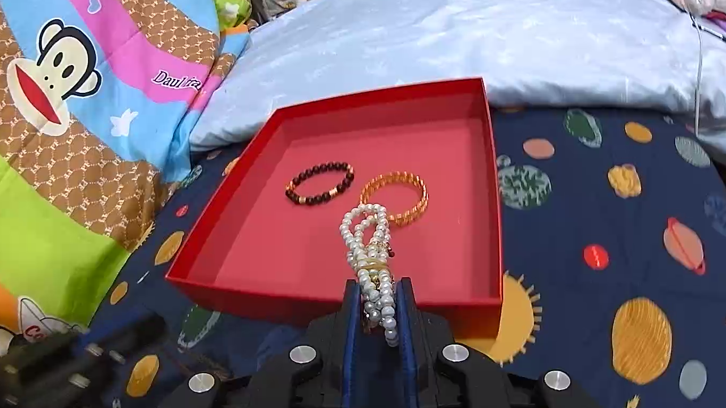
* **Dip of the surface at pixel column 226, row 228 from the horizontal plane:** 89°
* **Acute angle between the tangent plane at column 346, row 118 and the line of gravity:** 6°
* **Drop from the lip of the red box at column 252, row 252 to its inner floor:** 4.8 centimetres
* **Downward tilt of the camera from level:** 41°
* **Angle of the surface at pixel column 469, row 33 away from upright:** 87°
